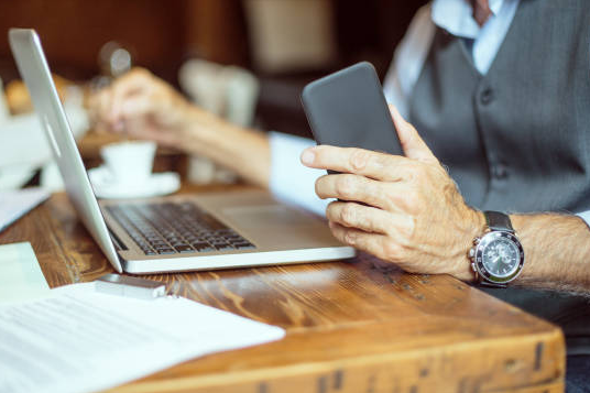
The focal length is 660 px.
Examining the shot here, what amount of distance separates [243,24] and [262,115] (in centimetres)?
134

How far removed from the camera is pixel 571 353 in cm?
83

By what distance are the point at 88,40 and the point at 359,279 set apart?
4444 mm

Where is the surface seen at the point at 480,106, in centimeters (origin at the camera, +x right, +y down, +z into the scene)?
(28, -14, 99)

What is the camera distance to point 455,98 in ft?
3.43

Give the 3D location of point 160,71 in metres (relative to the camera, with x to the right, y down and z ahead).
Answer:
(-0.56, -0.53, 2.74)

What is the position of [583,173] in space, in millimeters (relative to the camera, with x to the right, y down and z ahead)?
(383, -31, 882)

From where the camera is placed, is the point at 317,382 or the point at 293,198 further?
the point at 293,198

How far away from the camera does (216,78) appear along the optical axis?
238cm

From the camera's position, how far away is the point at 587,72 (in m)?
0.85

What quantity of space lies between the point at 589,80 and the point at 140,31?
432cm

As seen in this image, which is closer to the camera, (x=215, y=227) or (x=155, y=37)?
(x=215, y=227)

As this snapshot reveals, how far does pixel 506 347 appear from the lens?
0.48 m

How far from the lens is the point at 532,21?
0.93 meters

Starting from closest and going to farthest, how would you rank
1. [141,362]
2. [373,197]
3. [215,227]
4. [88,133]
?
1. [141,362]
2. [373,197]
3. [215,227]
4. [88,133]

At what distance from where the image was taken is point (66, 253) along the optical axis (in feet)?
2.44

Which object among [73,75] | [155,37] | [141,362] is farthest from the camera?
[155,37]

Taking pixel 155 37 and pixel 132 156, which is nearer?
pixel 132 156

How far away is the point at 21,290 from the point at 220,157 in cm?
68

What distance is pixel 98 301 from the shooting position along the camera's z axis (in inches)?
22.3

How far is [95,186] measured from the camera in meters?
1.08

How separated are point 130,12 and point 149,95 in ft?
12.5

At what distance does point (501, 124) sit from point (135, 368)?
0.71 m
